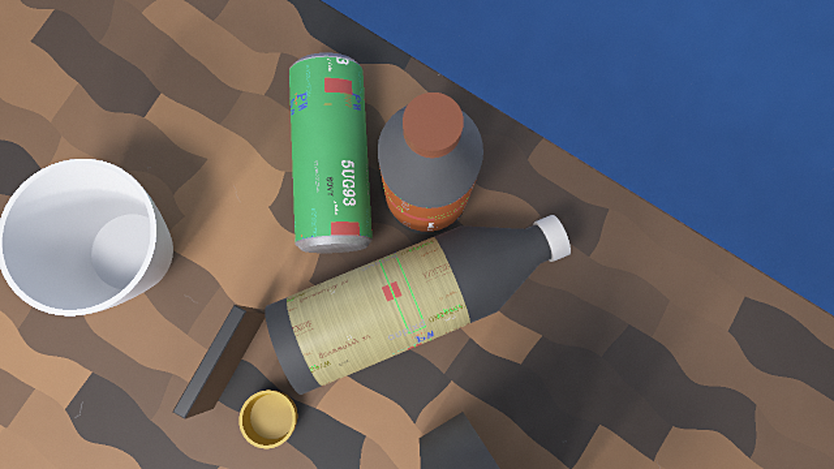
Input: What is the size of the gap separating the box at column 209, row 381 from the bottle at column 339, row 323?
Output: ~0.9 centimetres
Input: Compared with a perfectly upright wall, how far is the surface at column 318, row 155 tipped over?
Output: ~80 degrees
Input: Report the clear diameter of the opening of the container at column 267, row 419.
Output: ~3.4 centimetres
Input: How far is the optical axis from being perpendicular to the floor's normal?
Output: ~81 degrees
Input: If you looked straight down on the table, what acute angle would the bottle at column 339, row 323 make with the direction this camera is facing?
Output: ~66 degrees
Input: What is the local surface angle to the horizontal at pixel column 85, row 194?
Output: ~76 degrees
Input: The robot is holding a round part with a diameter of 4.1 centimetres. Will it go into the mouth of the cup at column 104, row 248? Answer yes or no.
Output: yes
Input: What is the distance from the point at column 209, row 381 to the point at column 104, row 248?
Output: ~14.2 centimetres
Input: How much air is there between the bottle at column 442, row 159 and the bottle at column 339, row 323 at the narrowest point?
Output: ~0.6 centimetres
